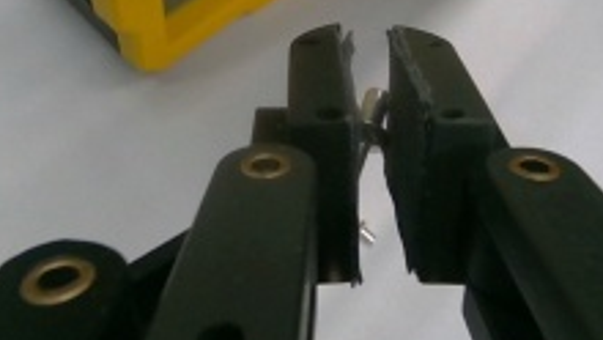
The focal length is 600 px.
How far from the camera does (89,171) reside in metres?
0.292

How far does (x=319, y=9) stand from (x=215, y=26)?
70mm

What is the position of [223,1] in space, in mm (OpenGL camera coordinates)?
(-41, 90, -313)

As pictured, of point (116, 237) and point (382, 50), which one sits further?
point (382, 50)

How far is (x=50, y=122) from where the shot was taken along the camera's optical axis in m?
0.300

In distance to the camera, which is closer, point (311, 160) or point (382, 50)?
point (311, 160)

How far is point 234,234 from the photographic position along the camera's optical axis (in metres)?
0.069

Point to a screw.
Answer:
(371,116)

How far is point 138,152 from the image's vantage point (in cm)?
30.0

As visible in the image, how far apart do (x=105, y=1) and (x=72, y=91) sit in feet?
0.263

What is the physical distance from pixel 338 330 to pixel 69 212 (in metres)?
0.136

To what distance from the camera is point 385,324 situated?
0.283 meters

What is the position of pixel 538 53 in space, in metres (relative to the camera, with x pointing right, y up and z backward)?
(0.150, 0.074, -0.364)

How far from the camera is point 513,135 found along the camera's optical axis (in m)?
0.336

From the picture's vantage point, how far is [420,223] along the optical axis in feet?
0.303

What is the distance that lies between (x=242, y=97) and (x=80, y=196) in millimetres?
95

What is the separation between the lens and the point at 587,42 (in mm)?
374

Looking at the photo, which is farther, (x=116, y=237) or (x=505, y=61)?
(x=505, y=61)
